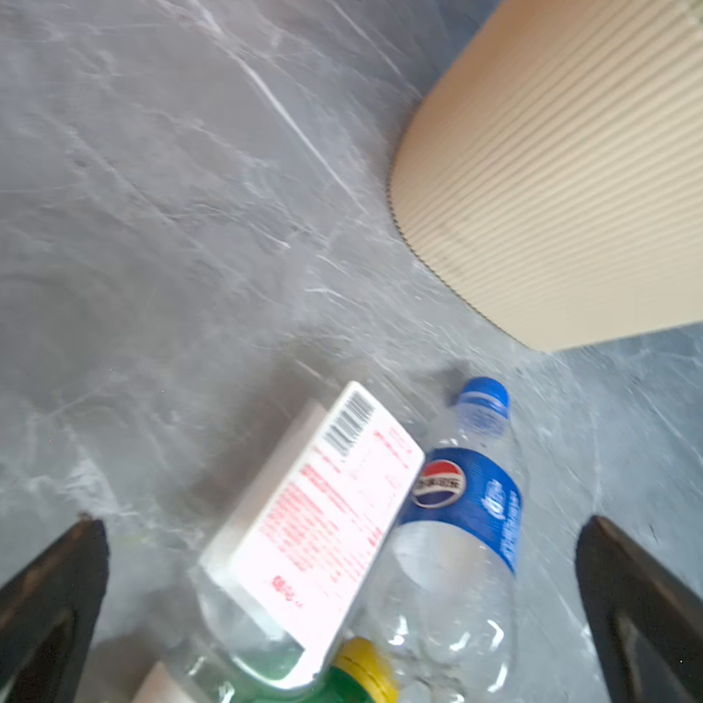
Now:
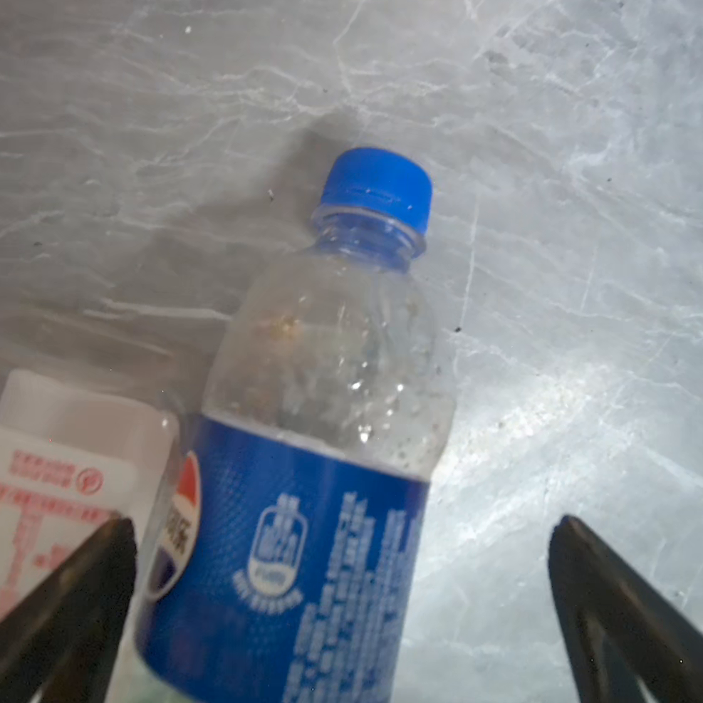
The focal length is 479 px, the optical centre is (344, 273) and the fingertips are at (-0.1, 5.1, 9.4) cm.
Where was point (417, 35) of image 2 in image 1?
[494, 347]
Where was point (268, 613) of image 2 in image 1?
[495, 517]
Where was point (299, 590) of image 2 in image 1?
[503, 515]
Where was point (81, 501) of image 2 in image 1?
[405, 457]
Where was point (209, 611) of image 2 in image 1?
[475, 509]
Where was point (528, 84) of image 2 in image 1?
[528, 387]
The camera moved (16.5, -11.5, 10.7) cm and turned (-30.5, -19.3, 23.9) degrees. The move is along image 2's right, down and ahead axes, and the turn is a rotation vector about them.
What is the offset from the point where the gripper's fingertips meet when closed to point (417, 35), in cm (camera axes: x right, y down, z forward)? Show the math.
In image 1: (494, 347)
Lens distortion: small
Corrected for the turn = (494, 347) rotated by (30.5, 19.3, -23.9) degrees = (692, -61)
Disparity in x = 692 - 417 = 275 px
Pixels from centre = 692 - 344 = 348 px
Depth = (focal length * move right - pixels from centre * move ahead) / disparity = (479 * 16.5 - 348 * 10.7) / 275 = (7903.5 - 3723.6) / 275 = 4179.9 / 275 = 15.2 cm
Right of the camera ≈ 2.3 cm
Down from the camera ≈ -7.1 cm
Offset = (right, down, depth) - fingertips = (2.3, -7.1, 15.2) - (-0.1, 5.1, 9.4) = (2.4, -12.2, 5.8) cm
Between the fingers? no
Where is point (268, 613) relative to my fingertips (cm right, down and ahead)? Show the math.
In image 1: (495, 517)
Lens distortion: small
Corrected for the turn = (495, 517) rotated by (30.5, 19.3, -23.9) degrees = (724, 142)
Disparity in y = 142 - 613 = -471 px
Pixels from centre = 142 - 273 = -131 px
Depth = (focal length * move down - pixels from centre * move ahead) / disparity = (479 * (-11.5) - (-131) * 10.7) / (-471) = (-5508.5 - (-1401.7)) / (-471) = -4106.8 / (-471) = 8.7 cm
Right of the camera ≈ -1.4 cm
Down from the camera ≈ 5.8 cm
Offset = (right, down, depth) - fingertips = (-1.4, 5.8, 8.7) - (-0.1, 5.1, 9.4) = (-1.3, 0.7, -0.7) cm
Between the fingers? yes
